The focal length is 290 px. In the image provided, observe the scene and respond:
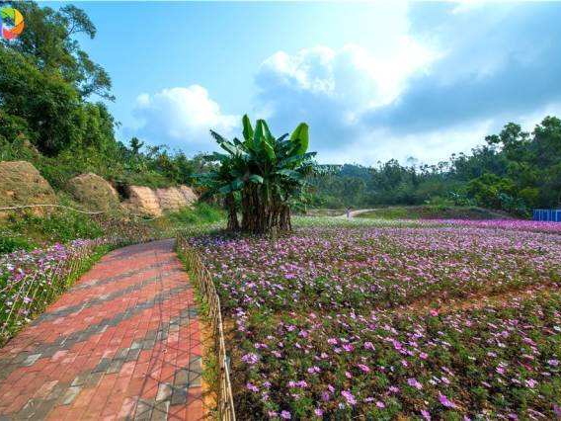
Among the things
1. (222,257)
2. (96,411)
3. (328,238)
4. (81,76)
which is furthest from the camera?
(81,76)

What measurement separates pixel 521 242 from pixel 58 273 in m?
14.6

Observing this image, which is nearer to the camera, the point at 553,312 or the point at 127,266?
the point at 553,312

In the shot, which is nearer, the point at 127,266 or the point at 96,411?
the point at 96,411

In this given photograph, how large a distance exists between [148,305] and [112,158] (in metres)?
23.1

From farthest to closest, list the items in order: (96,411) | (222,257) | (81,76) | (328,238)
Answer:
(81,76)
(328,238)
(222,257)
(96,411)

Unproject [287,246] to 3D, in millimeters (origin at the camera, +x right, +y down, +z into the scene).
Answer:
(237, 1153, 9367)

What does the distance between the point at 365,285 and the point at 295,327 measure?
7.88 ft

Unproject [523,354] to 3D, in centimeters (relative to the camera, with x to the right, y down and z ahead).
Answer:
(312, 184, 376)

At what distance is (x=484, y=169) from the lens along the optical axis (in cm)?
5219

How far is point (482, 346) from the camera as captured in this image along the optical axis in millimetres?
3949

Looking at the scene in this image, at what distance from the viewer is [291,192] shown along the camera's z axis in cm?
1244

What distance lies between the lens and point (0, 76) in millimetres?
16268

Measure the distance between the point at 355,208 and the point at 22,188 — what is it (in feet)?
143

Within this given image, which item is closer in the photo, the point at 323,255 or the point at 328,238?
the point at 323,255

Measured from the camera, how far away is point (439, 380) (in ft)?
10.5

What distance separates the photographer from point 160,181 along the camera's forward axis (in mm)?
21813

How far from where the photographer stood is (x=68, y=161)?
687 inches

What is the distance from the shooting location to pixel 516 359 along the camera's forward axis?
3712 millimetres

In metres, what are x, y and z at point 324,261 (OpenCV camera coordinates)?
(1.21, 1.40, 8.07)

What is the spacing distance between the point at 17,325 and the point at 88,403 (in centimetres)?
252

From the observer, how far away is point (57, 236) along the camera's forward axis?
10.1 metres

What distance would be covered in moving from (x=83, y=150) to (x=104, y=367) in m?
20.9
